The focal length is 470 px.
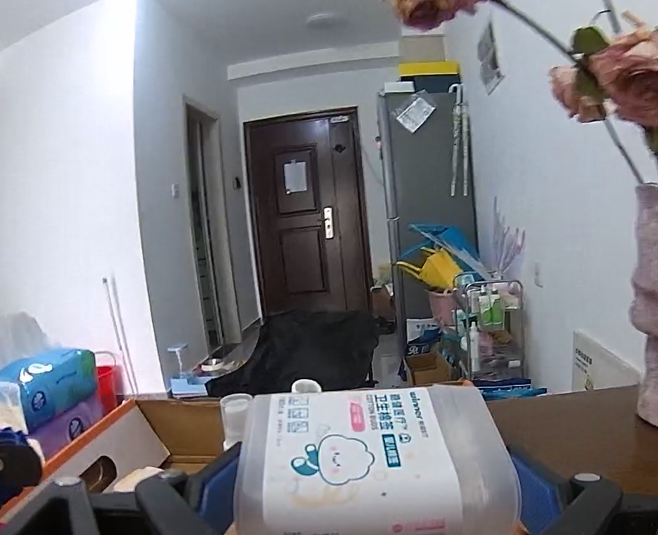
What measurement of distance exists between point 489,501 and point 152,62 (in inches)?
133.45

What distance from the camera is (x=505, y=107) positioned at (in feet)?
6.36

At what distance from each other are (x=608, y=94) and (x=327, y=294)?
463.4cm

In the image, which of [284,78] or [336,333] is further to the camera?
[284,78]

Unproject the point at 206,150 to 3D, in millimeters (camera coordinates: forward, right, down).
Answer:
(4168, -1129, -1092)

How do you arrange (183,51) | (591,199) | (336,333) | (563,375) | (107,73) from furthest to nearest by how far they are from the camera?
(183,51) → (107,73) → (336,333) → (563,375) → (591,199)

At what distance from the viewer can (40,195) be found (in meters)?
2.71

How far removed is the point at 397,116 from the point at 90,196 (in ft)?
6.51

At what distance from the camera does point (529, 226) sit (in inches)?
70.25

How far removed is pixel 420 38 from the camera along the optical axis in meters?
3.44

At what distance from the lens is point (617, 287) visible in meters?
1.04

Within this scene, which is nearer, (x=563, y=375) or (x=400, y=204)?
(x=563, y=375)

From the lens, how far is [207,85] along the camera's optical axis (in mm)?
3950

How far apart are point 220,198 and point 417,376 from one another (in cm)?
268.8

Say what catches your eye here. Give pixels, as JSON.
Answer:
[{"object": "clear cotton-swab tub", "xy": [371, 471]}]

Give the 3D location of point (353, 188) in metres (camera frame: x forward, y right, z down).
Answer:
(4.751, 0.233, -0.802)

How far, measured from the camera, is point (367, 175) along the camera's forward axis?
15.453 ft

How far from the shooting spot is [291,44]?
413.1cm
